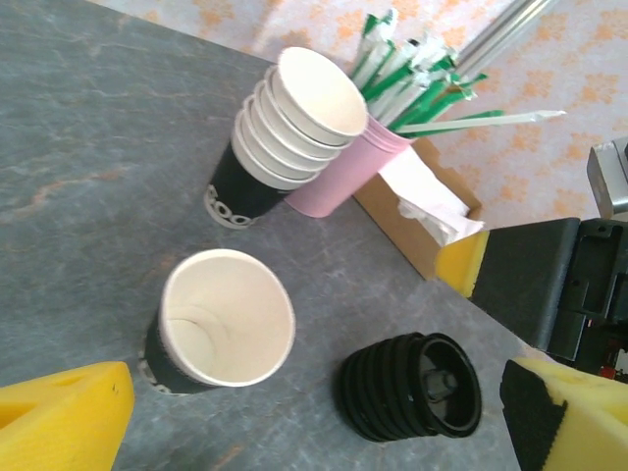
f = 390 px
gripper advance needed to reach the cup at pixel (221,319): 185 mm
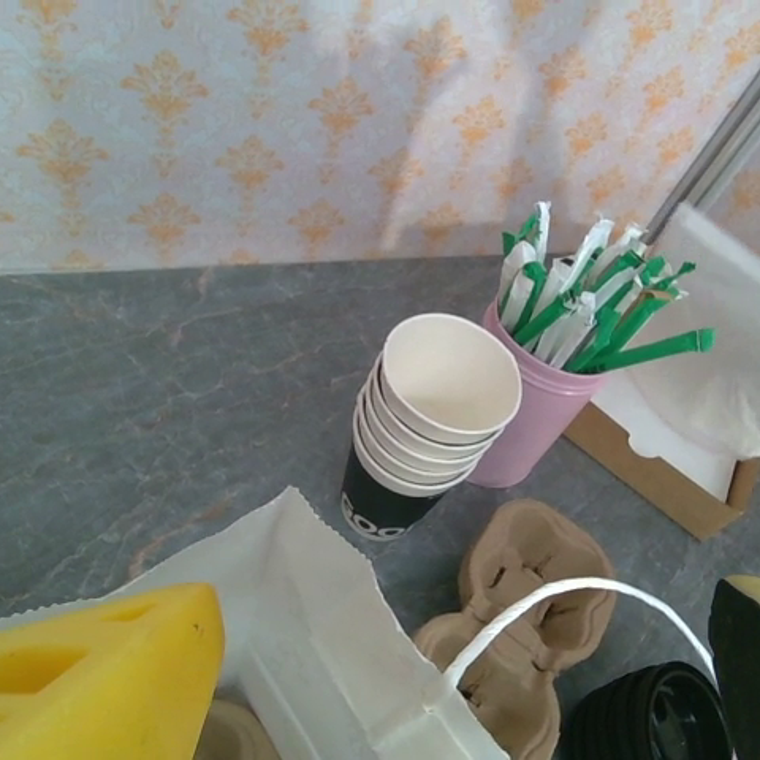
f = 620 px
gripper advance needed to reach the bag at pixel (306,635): 85 mm
